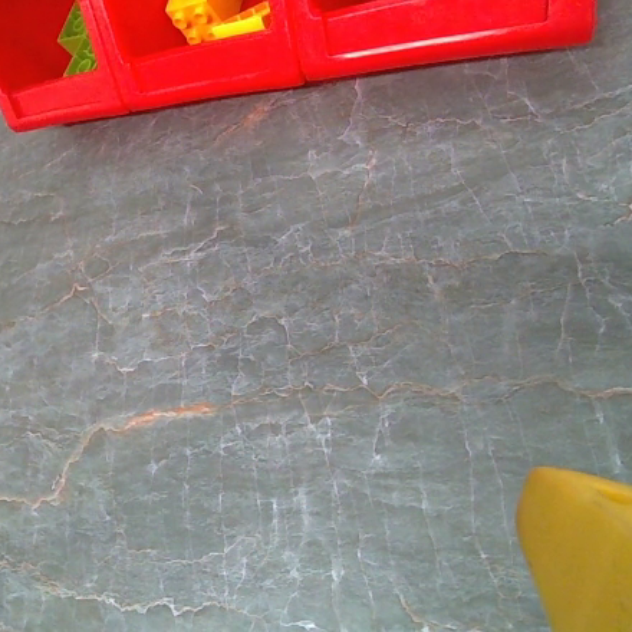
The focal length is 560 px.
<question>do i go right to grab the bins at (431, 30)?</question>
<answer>yes</answer>
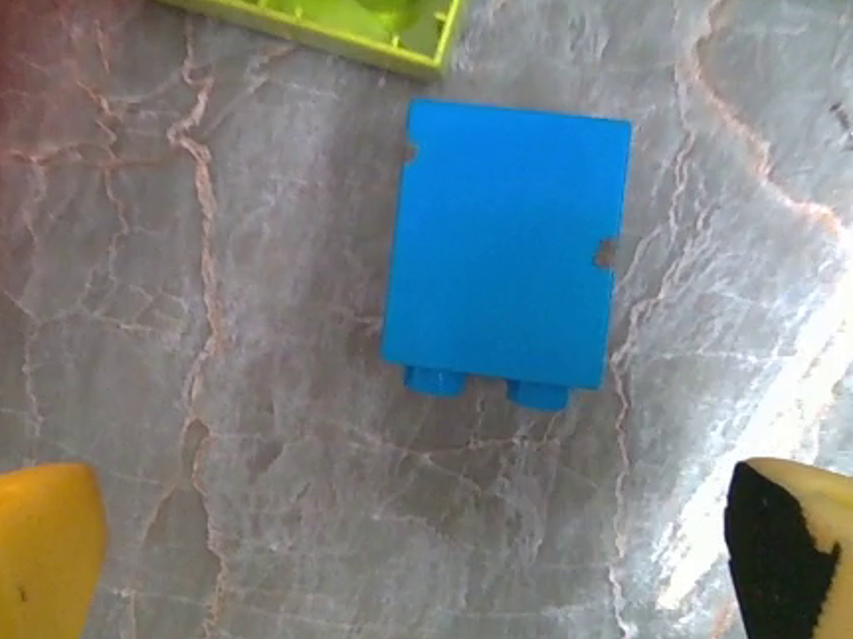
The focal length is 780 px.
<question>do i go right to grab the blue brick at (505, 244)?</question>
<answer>yes</answer>
